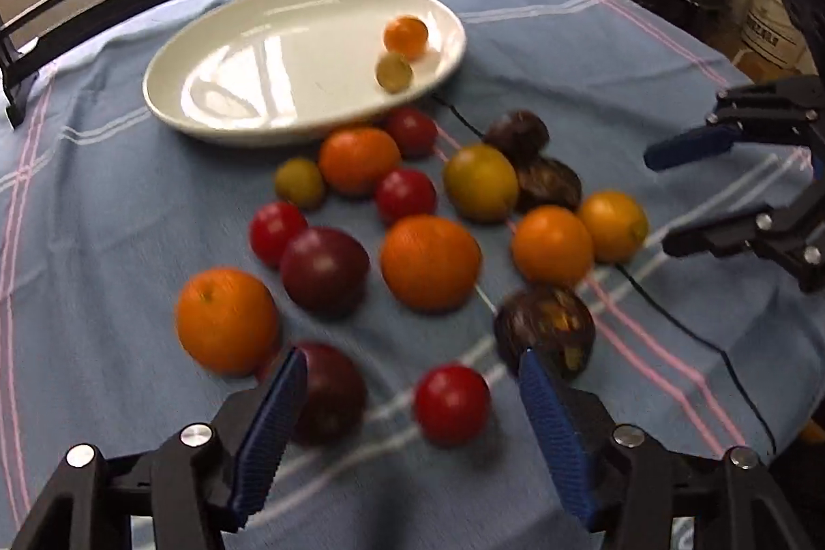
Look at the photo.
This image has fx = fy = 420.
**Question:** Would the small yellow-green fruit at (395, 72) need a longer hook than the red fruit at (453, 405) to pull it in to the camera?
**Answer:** Yes

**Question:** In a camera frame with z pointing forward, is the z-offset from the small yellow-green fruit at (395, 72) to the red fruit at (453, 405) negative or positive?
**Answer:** Negative

